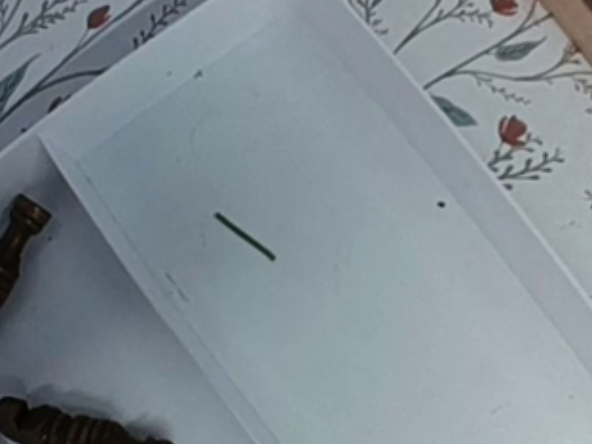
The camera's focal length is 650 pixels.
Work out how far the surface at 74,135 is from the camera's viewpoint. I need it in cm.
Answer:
Close to 20.7 cm.
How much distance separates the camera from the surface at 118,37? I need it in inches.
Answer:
Close to 9.2 in.
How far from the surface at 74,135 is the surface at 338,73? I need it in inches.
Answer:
My estimate is 3.7 in.
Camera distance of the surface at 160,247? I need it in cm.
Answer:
It's about 21.6 cm away.
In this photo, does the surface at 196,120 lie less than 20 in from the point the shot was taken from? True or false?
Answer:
true
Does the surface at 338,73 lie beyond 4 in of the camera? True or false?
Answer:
true
